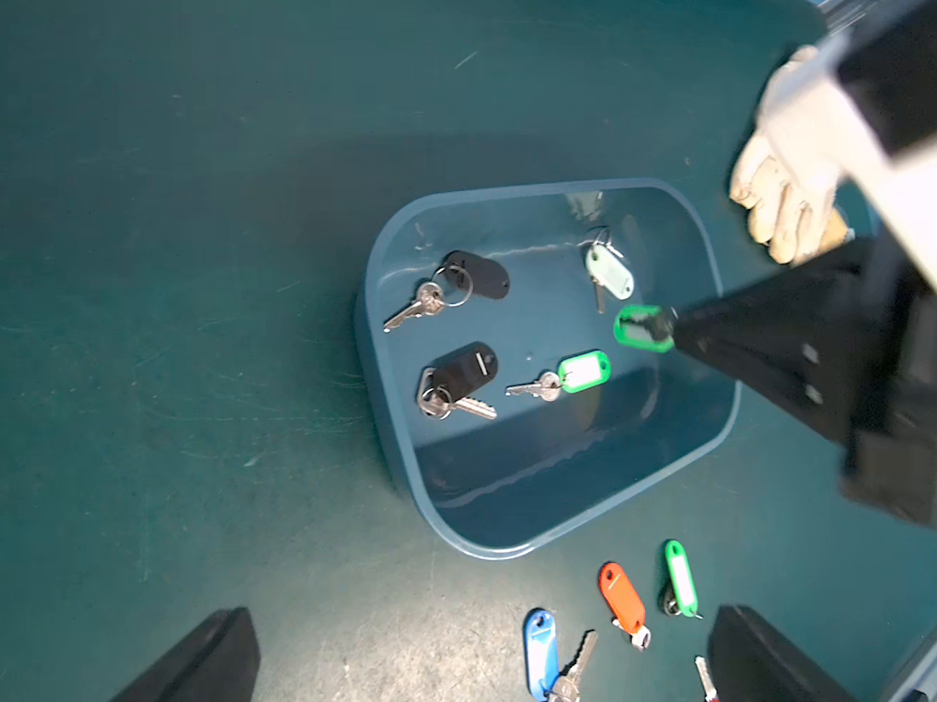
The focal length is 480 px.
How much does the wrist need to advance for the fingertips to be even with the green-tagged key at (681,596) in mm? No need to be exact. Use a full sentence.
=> The approach depth from the fingertips to the green-tagged key at (681,596) is about 167 mm.
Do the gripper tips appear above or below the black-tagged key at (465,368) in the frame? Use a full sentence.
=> In the frame, the gripper tips are below the black-tagged key at (465,368).
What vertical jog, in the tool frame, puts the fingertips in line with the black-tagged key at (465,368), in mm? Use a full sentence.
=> The TCP, moving up or down in gripper coordinates to center on the black-tagged key at (465,368), needs to go 62 mm down.
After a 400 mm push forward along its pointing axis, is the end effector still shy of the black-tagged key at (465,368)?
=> No
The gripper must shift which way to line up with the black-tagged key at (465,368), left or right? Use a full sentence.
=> To reach the black-tagged key at (465,368), the hand has to go left.
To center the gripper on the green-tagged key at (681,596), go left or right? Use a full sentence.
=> From the hand's current position, the green-tagged key at (681,596) is to the right.
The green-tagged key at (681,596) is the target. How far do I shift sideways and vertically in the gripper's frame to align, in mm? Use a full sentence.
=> The sideways and vertical offset from the gripper's axis to the green-tagged key at (681,596) is 142 mm right and 229 mm down.
